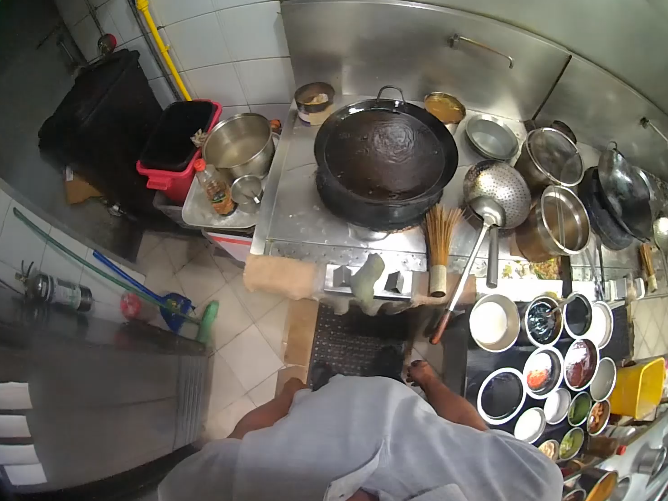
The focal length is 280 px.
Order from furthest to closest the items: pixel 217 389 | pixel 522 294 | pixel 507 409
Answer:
pixel 217 389 > pixel 522 294 > pixel 507 409

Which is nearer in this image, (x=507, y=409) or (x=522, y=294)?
(x=507, y=409)

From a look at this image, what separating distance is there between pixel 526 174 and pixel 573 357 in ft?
2.129

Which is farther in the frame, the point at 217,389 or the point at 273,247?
the point at 217,389

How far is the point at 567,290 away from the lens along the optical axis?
0.721m

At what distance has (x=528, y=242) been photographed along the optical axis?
0.759m

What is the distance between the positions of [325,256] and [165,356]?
882mm

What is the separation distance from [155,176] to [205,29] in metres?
0.679

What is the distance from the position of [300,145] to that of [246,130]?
0.739 feet

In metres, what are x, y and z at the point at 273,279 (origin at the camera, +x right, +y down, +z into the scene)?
(-0.177, 0.085, 0.794)

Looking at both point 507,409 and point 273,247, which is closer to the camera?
point 507,409

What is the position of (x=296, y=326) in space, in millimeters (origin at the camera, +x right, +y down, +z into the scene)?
(-215, 427, 1520)

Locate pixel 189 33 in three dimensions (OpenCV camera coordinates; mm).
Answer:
(-665, -941, 820)

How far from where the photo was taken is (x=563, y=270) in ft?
2.492

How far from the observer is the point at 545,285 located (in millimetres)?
751

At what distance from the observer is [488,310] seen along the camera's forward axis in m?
0.706

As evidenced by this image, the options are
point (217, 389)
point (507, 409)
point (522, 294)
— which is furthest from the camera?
point (217, 389)

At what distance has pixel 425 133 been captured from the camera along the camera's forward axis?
2.735 feet

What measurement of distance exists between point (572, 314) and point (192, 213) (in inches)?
53.97

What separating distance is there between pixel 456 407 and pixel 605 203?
3.576 feet

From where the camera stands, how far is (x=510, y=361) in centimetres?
63.3

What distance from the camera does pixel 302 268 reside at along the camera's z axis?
2.671 ft

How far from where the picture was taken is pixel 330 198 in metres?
0.884
